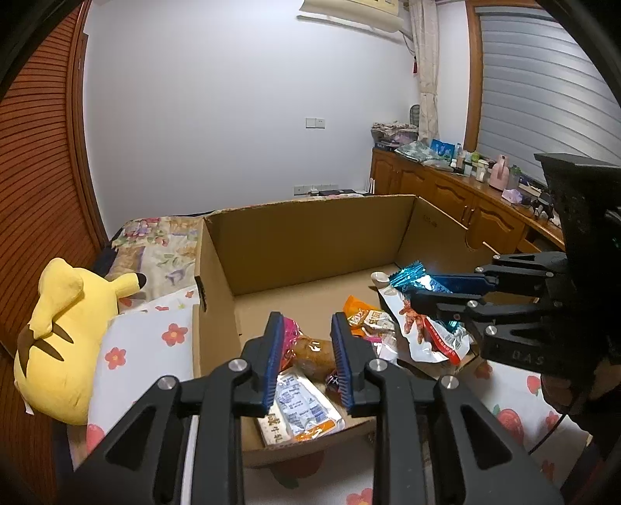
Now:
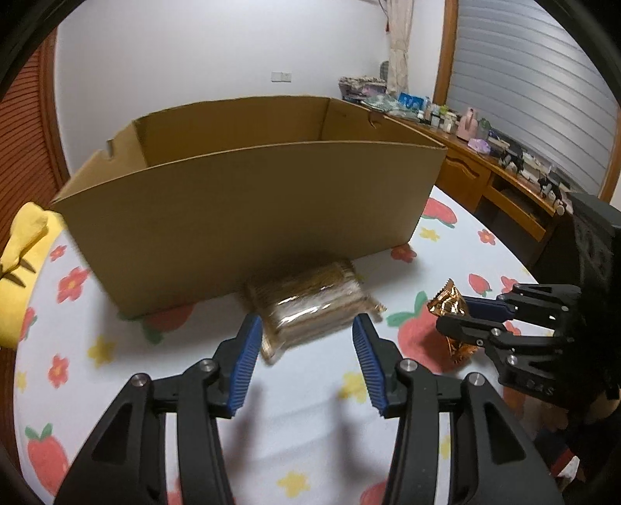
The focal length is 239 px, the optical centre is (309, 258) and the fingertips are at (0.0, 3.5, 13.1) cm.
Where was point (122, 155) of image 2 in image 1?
[210, 293]
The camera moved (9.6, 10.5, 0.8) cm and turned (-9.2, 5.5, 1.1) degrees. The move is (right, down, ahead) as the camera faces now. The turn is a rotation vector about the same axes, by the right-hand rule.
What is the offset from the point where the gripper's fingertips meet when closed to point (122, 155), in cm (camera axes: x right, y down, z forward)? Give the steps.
In image 1: (210, 293)
Lens distortion: too large to triangulate
Depth ≈ 18.0 cm
Right of the camera ≈ -20.1 cm
Down from the camera ≈ -11.0 cm
Offset = (right, down, depth) - fingertips = (-20.1, -11.0, 18.0) - (0.0, 3.5, 13.1) = (-20.1, -14.5, 4.9) cm
Is that point where the fingertips would close? no
